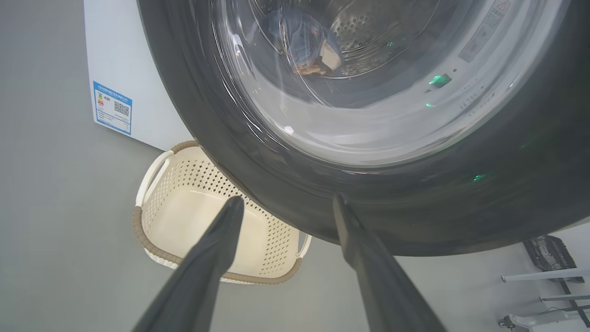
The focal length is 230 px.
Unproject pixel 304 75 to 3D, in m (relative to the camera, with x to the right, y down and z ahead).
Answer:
(0.016, -0.145, 0.378)

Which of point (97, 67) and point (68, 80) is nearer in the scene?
point (97, 67)

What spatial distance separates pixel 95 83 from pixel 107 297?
0.34 metres

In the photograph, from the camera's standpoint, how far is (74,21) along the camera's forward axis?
1.654 ft

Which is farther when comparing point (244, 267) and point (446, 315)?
point (446, 315)

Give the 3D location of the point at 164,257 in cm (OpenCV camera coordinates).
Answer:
(-16.9, 12.4, 28.7)

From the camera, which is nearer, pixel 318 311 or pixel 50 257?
pixel 50 257

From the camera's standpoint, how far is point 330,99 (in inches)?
14.46

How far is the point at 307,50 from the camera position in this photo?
36.7 cm

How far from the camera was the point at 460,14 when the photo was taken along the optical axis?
282 millimetres

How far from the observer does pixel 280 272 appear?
1.313 ft

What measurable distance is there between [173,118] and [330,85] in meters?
0.28

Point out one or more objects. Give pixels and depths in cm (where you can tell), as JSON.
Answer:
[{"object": "glass", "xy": [303, 41]}, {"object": "blue label", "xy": [112, 107], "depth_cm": 38.9}, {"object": "cream basket", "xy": [138, 226], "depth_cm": 28.6}]

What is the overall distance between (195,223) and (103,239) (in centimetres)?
15.0

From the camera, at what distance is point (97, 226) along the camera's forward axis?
36.4 centimetres

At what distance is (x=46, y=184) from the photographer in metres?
0.35

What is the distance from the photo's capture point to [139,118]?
1.328 feet

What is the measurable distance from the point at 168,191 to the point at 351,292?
1.631ft
